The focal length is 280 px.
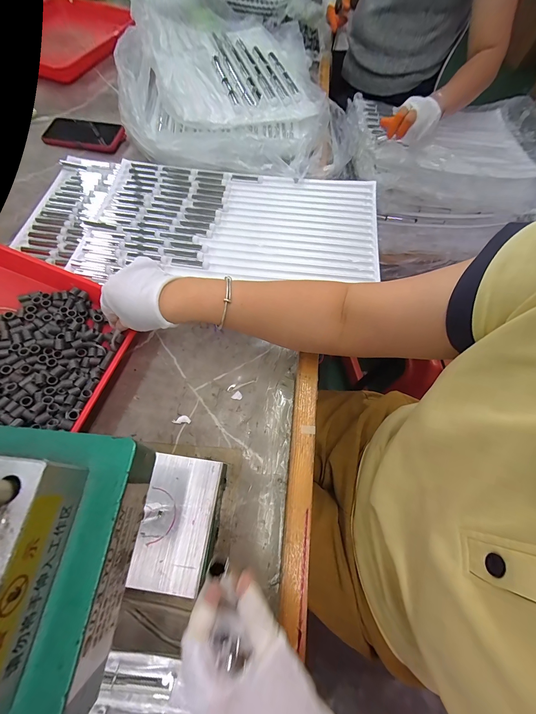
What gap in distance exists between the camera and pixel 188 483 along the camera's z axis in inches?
11.90

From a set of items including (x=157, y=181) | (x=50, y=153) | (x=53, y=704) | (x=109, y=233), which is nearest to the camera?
(x=53, y=704)

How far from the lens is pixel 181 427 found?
0.374 metres

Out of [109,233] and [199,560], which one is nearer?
[199,560]

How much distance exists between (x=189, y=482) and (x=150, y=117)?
0.716 meters

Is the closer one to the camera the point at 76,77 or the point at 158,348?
the point at 158,348

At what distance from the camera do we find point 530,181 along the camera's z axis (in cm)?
66.9

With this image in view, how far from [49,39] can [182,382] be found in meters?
1.149

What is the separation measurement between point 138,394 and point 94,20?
114.0cm

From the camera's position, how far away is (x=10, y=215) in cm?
52.1

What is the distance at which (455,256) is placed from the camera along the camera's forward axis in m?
0.795

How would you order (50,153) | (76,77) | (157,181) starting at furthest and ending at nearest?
(76,77), (50,153), (157,181)

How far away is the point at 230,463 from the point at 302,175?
1.745 ft

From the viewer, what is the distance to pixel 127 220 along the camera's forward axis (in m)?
0.493

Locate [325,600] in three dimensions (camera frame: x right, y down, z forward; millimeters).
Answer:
(74, 312, 361)

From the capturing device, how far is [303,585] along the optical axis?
0.291 m

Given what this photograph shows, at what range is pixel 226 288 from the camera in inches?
12.68

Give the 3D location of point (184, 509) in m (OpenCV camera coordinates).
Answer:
(-0.087, 0.158, 0.292)

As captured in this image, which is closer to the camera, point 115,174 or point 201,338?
point 201,338

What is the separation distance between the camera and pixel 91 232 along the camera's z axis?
1.560 feet

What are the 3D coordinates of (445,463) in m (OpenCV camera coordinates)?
(0.139, 0.084, 0.221)

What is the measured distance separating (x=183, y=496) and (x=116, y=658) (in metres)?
0.129

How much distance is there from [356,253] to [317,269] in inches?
3.11
